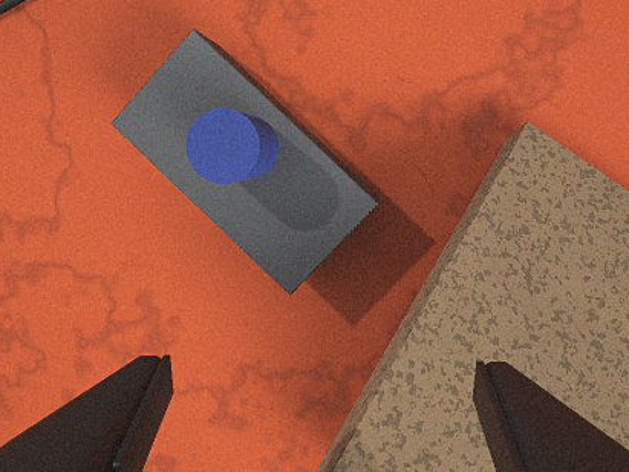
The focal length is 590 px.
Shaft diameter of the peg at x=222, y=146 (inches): 0.9
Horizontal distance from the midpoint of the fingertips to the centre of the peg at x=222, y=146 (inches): 2.4
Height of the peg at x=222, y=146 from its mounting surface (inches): 1.2
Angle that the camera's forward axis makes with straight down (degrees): 11
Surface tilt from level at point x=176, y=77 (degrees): 0
